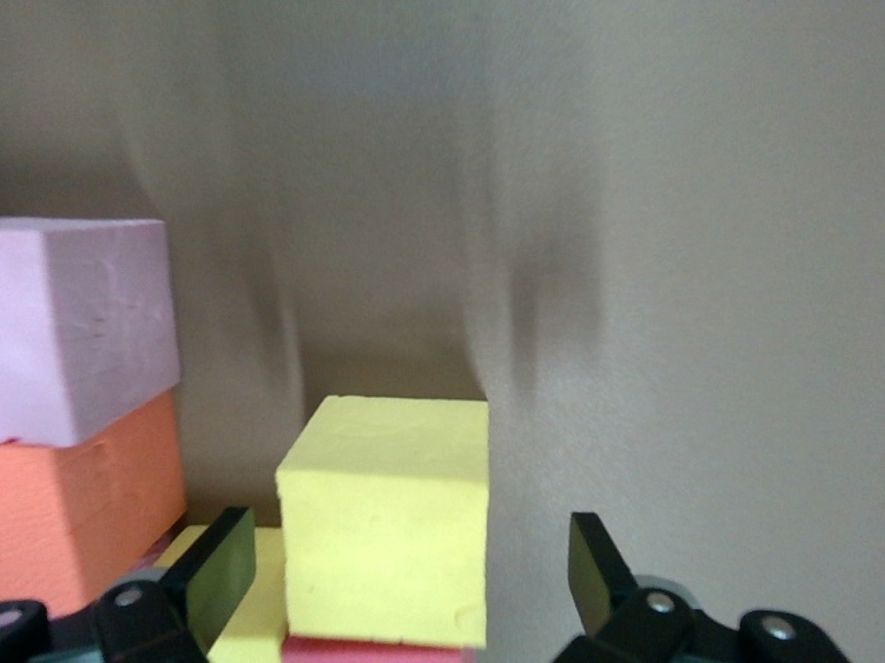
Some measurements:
To slide the yellow block at pixel (382, 482) away from the light pink block at pixel (87, 323), which way should I push it, right or left, from the camera's view?
right

Suppose the photo is turned upside down. Does the light pink block at pixel (87, 323) end up nearer the bottom than the yellow block at pixel (382, 482)?
yes

After mirroring the image left-to-right, would the light pink block at pixel (87, 323) sit to the left or right of the yellow block at pixel (382, 482)?
right

Which of the yellow block at pixel (382, 482) or the light pink block at pixel (87, 323) leaves more empty space between itself and the bottom of the image?
the light pink block

